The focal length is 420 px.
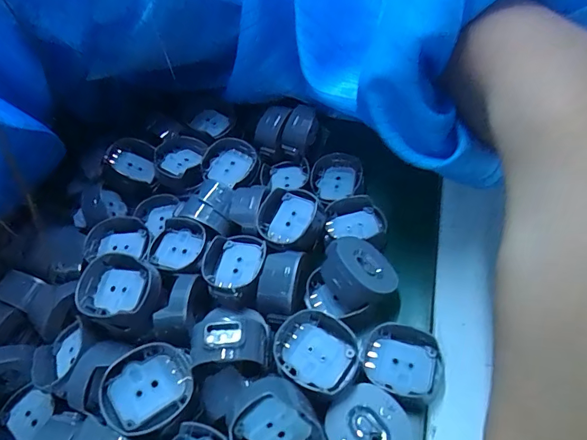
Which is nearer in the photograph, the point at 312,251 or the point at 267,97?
the point at 312,251

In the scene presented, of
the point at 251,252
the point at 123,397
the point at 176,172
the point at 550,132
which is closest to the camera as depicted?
the point at 550,132

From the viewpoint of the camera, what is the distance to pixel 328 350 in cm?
14.3

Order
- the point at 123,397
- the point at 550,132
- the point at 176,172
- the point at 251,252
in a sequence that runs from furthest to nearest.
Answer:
the point at 176,172 → the point at 251,252 → the point at 123,397 → the point at 550,132

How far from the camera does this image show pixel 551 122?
0.282 ft

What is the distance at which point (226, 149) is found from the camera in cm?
21.6

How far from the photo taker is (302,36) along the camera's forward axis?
0.18 meters

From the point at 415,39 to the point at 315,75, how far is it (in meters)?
0.07

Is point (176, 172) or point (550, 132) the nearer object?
point (550, 132)

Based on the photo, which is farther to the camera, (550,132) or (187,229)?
(187,229)

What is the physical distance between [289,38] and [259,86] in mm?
34

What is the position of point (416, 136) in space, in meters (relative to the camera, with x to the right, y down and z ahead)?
(0.041, -0.028, 0.139)

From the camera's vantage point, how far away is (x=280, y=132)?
220mm

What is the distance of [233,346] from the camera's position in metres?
0.13

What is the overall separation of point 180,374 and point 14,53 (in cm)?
13.5

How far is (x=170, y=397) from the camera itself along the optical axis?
13.8 centimetres

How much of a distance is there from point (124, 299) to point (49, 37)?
11.3 centimetres

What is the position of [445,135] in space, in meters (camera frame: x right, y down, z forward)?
(0.051, -0.028, 0.142)

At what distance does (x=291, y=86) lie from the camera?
0.698 ft

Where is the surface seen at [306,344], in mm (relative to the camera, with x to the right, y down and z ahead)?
(4, 43, 146)

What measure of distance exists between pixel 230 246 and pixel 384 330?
7.0 cm

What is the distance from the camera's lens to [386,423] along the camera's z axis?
0.13 meters

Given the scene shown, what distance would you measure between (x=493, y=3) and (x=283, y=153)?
11.8cm
